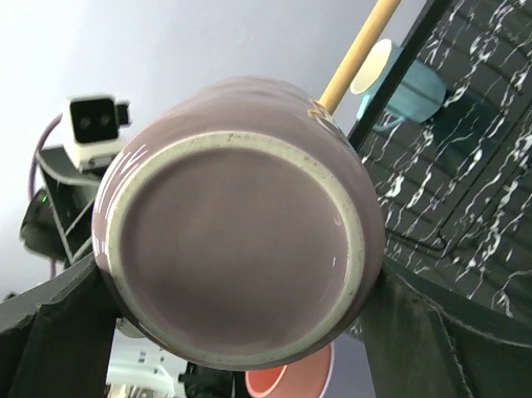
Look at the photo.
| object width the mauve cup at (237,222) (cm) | 7.7 |
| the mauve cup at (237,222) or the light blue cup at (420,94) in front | mauve cup |
